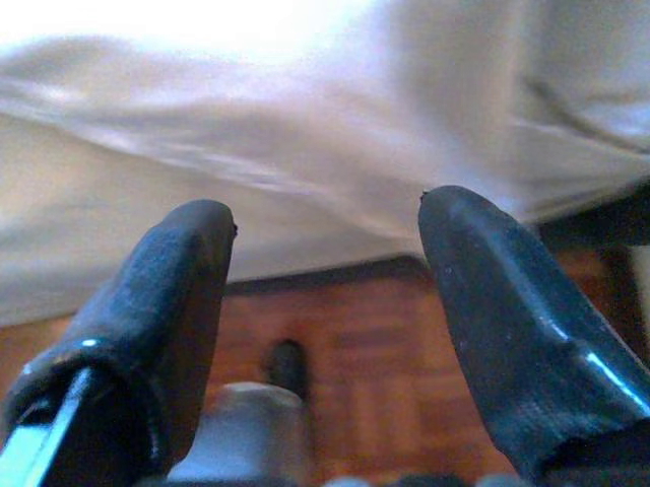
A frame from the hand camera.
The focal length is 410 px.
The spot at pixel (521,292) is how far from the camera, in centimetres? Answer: 6.1 cm
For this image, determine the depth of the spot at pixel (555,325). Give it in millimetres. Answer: 56 mm
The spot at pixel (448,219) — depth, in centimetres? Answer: 8.4 cm
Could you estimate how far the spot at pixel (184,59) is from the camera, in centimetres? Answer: 14.8 cm
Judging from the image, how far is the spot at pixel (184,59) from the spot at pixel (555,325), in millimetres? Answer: 147 mm
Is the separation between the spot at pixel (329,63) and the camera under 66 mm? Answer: No
